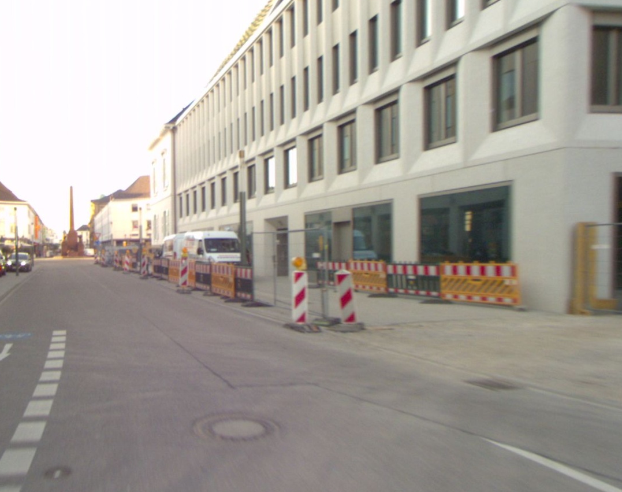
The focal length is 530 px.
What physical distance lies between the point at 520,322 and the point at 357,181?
9.26 meters

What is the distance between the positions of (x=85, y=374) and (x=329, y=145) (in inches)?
679

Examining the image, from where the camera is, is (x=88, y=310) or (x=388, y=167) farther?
(x=388, y=167)

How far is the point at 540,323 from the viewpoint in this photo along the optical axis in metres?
12.8

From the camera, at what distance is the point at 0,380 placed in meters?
6.11

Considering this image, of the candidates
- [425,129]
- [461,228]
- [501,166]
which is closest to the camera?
[501,166]

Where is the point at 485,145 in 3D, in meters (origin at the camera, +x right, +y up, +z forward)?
(4.03, 2.53, 15.60)

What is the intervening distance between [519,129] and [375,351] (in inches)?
312

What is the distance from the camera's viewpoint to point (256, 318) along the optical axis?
1278 cm

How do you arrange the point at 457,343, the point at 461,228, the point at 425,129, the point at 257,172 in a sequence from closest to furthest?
1. the point at 457,343
2. the point at 425,129
3. the point at 257,172
4. the point at 461,228

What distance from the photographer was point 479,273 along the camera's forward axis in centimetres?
1466

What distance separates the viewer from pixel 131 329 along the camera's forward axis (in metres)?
10.4

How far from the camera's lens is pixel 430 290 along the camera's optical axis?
15933 millimetres

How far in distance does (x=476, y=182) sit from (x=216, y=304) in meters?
7.51

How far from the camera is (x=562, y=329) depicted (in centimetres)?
1183

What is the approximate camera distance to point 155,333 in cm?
977

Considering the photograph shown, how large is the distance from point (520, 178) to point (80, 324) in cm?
1075

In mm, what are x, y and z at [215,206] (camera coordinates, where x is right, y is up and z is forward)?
(-7164, 2911, 38239)

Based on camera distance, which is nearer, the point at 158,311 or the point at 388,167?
the point at 158,311

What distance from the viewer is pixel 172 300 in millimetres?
15874

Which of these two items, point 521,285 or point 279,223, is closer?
point 521,285

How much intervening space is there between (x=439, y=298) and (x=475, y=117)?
4.74m

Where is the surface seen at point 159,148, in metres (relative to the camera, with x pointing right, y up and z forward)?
(-16.01, 10.30, 53.59)
